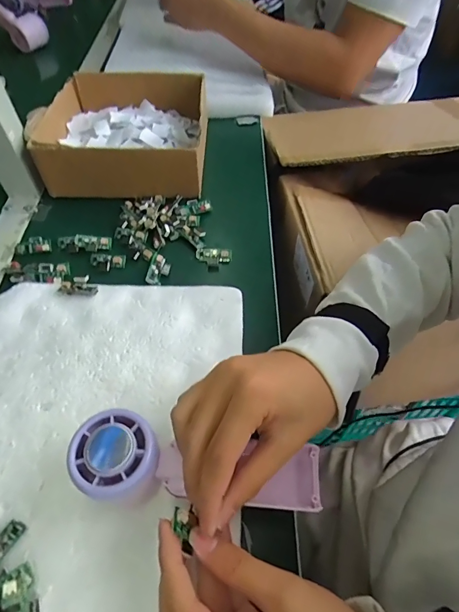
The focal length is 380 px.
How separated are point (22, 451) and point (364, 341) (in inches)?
10.88

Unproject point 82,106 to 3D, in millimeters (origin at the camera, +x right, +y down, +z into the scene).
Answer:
(-222, -302, 581)

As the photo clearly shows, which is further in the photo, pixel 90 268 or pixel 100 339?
pixel 90 268

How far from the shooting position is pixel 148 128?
515 millimetres

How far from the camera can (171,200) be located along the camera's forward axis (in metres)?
0.488

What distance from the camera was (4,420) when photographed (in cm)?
31.4

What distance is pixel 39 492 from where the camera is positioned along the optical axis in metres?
0.282

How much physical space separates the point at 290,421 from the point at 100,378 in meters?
0.179

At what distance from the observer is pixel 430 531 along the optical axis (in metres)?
0.279

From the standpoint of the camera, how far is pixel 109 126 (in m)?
0.524

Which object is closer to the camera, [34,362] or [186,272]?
[34,362]

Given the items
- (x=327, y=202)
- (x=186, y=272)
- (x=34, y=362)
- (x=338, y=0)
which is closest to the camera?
(x=34, y=362)

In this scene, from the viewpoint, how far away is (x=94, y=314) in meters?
0.378

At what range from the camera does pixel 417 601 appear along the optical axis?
279mm

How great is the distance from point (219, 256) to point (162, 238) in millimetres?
72

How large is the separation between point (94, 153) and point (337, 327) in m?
0.342

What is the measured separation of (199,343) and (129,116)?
36.8 cm

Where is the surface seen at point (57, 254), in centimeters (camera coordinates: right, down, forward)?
(-19.5, -5.9, 43.5)

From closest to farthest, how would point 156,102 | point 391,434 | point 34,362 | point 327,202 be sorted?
1. point 34,362
2. point 391,434
3. point 327,202
4. point 156,102

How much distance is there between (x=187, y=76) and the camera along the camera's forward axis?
516 mm

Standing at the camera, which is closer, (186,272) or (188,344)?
(188,344)

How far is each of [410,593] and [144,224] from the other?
419 mm

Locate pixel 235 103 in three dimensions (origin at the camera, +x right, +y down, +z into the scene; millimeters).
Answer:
(9, -325, 615)
